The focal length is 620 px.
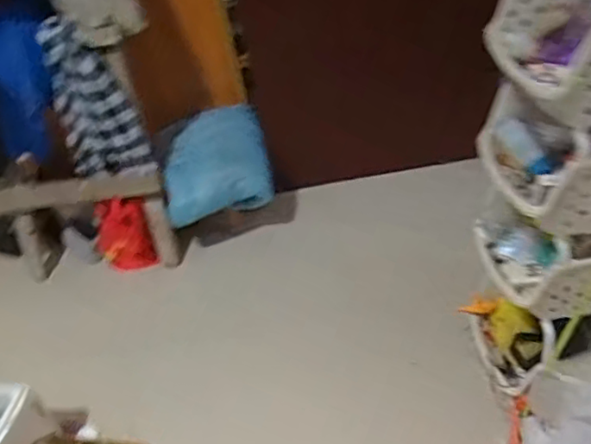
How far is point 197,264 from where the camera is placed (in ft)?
6.99

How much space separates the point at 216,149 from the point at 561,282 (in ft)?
3.84

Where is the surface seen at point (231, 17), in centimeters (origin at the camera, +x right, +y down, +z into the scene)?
(-18.7, -65.0, 207.4)

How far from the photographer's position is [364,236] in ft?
6.84

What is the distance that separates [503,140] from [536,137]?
6.9 centimetres

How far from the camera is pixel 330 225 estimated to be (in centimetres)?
212.5

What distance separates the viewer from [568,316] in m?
1.22

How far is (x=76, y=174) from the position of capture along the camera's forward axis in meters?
1.94

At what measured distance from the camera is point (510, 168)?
3.950 ft

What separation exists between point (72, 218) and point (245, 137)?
0.58 meters

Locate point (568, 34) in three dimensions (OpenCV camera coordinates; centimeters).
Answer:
(48.8, -33.3, 105.8)

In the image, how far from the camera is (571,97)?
3.058 ft

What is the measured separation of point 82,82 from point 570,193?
128.5cm

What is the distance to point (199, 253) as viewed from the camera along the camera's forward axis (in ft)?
6.94

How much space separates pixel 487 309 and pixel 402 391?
0.30 meters

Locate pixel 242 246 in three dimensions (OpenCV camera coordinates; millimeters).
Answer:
(-163, 85, 2131)

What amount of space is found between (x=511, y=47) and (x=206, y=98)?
1348 mm

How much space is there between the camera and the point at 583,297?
1190mm
